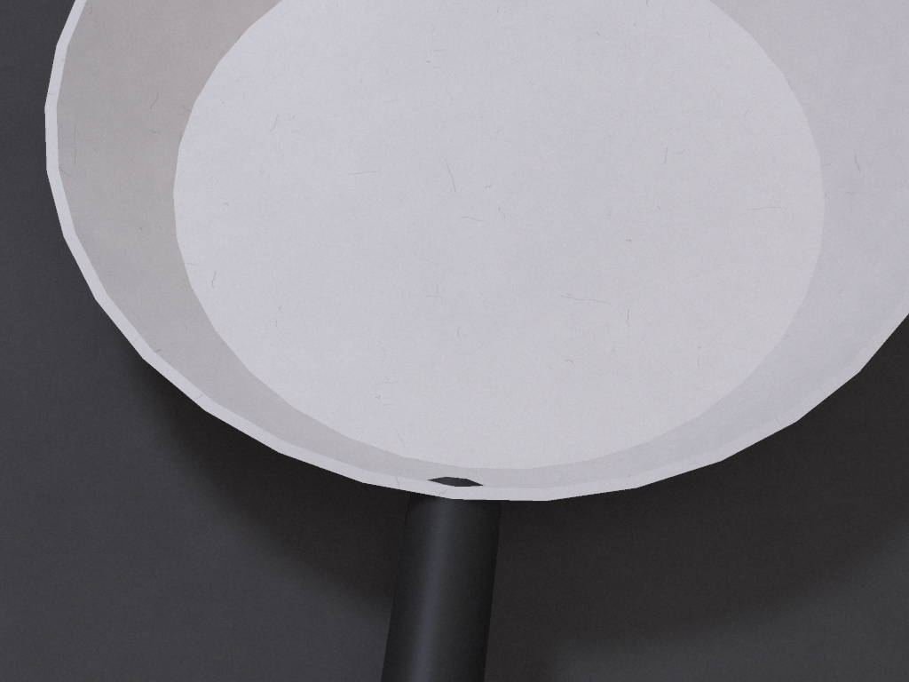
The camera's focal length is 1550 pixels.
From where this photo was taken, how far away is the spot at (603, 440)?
0.403 metres.
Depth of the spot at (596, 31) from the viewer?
0.471 metres.
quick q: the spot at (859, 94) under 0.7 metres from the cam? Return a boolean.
True
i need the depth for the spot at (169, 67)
0.449 metres.
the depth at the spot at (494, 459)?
0.401 metres.
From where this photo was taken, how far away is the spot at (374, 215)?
0.438 metres.
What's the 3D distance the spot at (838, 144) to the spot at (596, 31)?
0.082 metres.
